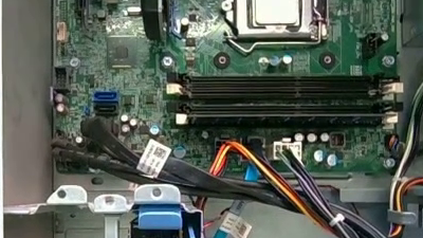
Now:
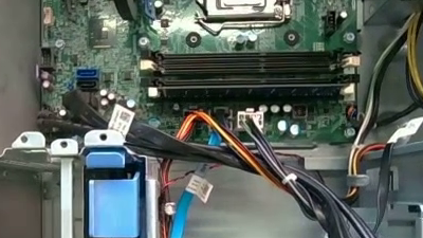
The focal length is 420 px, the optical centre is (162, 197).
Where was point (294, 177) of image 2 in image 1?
[342, 217]
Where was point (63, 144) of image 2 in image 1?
[109, 200]
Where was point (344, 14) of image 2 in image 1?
[385, 36]
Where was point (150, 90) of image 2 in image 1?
[178, 117]
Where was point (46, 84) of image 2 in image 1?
[60, 107]
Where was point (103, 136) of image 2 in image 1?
[156, 192]
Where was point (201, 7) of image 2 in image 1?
[230, 26]
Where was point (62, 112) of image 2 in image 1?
[79, 139]
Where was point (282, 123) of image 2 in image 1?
[319, 152]
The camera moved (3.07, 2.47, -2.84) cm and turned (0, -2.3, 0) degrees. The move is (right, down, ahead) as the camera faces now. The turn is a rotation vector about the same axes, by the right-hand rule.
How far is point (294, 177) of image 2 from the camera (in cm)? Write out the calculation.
In image 1: (342, 217)
Lens distortion: small
With the camera's turn undone = (342, 217) rotated by (0, 2.3, 0) degrees = (362, 217)
Parallax in x = 362 - 294 = 68 px
Pixels from centre = 362 - 162 = 200 px
Depth = (focal length · move right - pixels from centre · move ahead) / parallax = (420 · 3.07 - 200 · (-2.84)) / 68 = (1289.4 - (-568)) / 68 = 1857.4 / 68 = 27.3 cm
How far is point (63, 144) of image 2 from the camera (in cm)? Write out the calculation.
In image 1: (109, 200)
Lens distortion: small
With the camera's turn undone = (109, 200) rotated by (0, 2.3, 0) degrees = (126, 200)
Parallax in x = 126 - 63 = 63 px
Pixels from centre = 126 - 162 = -36 px
Depth = (focal length · move right - pixels from centre · move ahead) / parallax = (420 · 3.07 - (-36) · (-2.84)) / 63 = (1289.4 - 102.24) / 63 = 1187.16 / 63 = 18.8 cm
